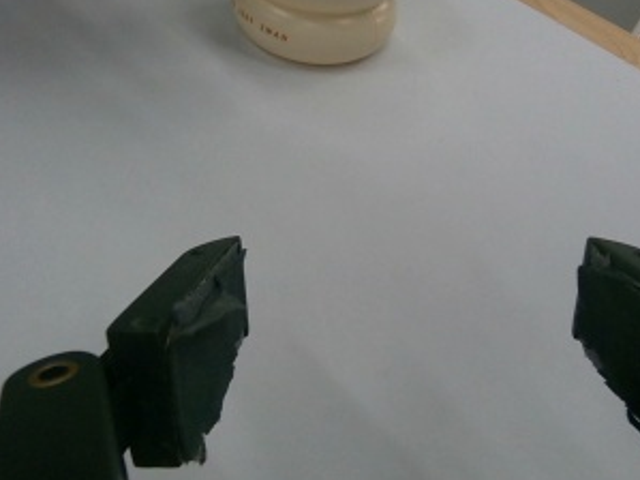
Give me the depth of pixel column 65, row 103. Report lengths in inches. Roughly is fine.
I'd say 10 inches.
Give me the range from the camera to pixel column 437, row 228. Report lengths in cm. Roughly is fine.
About 22 centimetres.
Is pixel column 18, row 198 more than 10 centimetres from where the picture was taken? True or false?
True
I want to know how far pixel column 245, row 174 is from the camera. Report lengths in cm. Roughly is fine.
Roughly 23 centimetres from the viewpoint.
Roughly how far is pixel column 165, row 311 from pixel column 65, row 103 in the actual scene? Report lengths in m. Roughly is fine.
I'd say 0.22 metres.
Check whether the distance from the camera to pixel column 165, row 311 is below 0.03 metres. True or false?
False
